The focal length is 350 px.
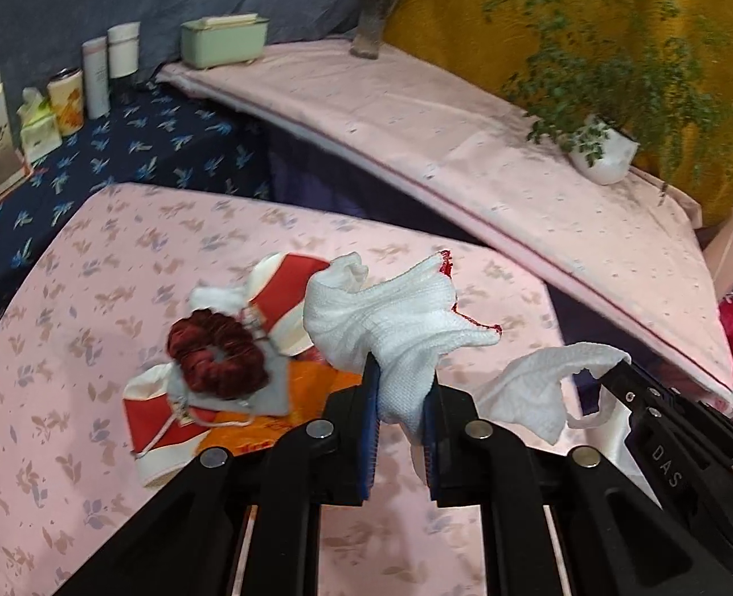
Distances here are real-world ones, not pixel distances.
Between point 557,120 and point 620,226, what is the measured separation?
0.251m

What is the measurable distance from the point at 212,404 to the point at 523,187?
55.6cm

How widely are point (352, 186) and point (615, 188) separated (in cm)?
64.4

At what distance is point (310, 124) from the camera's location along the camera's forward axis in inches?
20.53

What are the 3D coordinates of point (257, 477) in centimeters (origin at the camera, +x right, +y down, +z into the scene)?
(-2.6, 4.2, 7.2)

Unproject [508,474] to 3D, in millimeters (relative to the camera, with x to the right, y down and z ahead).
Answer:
(29, 38, 63)

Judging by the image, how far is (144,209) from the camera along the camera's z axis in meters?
0.395

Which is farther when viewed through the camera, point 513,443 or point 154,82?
point 154,82

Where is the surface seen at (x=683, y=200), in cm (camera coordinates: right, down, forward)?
(93.1, -26.9, 68.8)

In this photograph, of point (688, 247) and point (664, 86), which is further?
point (688, 247)

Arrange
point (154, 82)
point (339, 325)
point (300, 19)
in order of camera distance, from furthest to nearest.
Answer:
1. point (300, 19)
2. point (154, 82)
3. point (339, 325)

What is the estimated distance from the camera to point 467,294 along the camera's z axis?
0.400m

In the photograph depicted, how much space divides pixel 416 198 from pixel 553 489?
0.466m

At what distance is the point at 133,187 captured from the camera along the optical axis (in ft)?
1.379

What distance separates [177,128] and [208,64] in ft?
0.644

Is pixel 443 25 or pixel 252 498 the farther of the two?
pixel 443 25

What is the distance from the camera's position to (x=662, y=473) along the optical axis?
0.080 m

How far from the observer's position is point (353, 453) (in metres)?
0.077

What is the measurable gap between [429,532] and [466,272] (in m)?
0.303

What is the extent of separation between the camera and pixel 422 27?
34.76 inches

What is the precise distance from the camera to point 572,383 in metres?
0.342

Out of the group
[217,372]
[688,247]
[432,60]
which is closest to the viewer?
[217,372]

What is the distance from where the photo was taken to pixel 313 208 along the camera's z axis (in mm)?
812
